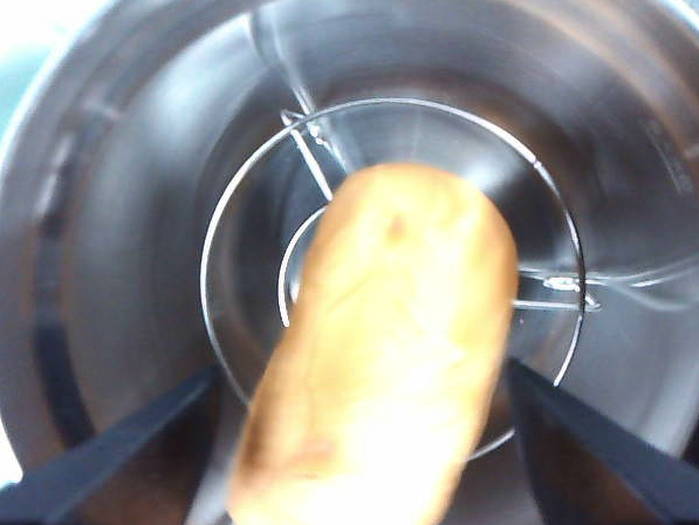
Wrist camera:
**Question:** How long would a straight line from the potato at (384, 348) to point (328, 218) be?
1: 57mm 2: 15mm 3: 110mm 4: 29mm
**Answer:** 4

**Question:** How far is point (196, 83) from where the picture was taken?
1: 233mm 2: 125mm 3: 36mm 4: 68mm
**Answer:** 2

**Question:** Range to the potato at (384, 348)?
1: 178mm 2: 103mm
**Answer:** 2

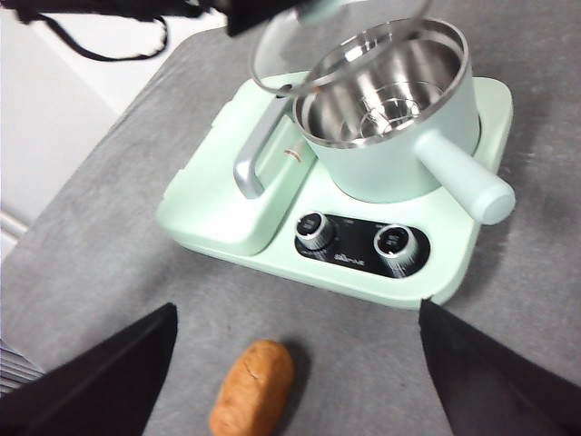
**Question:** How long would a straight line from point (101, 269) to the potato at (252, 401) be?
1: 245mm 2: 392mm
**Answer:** 2

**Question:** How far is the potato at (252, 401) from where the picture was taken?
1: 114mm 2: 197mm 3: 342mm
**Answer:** 3

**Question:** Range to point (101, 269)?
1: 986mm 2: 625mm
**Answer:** 2

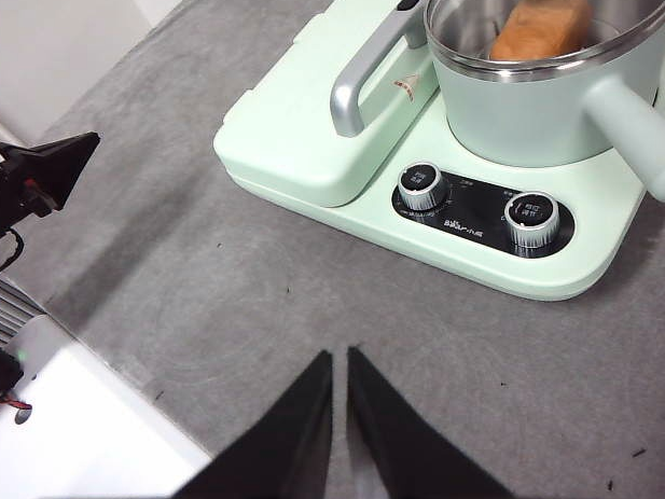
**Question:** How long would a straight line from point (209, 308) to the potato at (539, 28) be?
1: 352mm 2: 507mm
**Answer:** 1

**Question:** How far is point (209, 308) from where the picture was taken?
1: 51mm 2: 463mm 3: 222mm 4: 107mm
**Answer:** 2

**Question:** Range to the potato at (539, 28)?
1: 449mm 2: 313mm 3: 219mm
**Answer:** 2

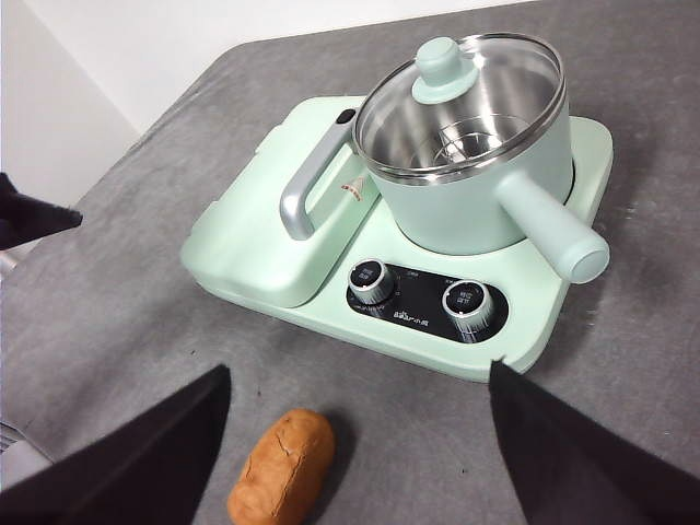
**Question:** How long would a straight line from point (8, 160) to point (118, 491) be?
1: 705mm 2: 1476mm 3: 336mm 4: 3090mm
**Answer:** 2

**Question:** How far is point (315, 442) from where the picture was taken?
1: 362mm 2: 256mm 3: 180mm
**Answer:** 1

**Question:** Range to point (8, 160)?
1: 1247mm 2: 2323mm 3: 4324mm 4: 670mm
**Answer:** 1

